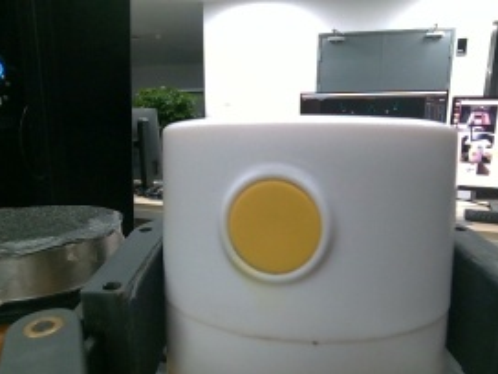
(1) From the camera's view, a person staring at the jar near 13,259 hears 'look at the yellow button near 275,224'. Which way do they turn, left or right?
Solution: right
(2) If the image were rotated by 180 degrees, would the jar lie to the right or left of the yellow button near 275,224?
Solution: right
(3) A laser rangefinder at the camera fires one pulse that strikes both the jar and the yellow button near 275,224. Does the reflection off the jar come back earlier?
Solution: no
